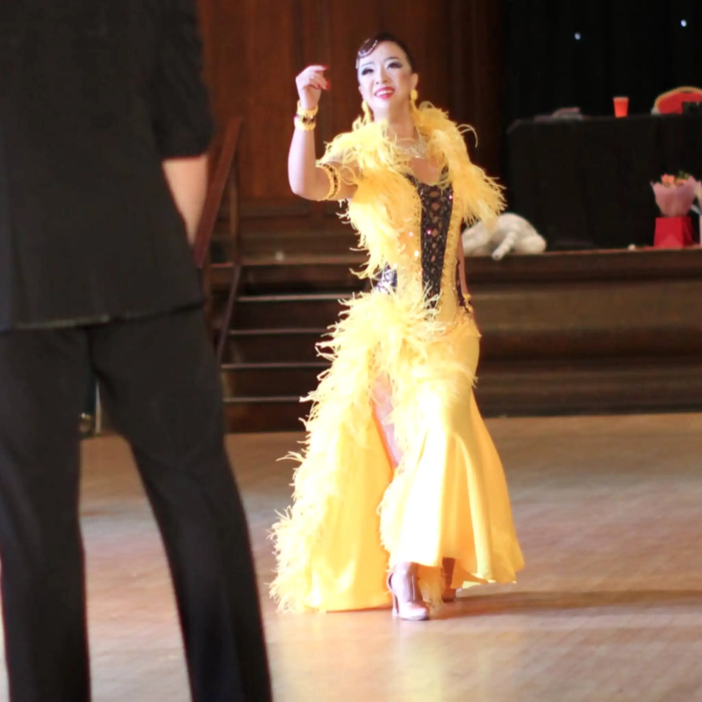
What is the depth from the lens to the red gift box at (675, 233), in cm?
1781.2
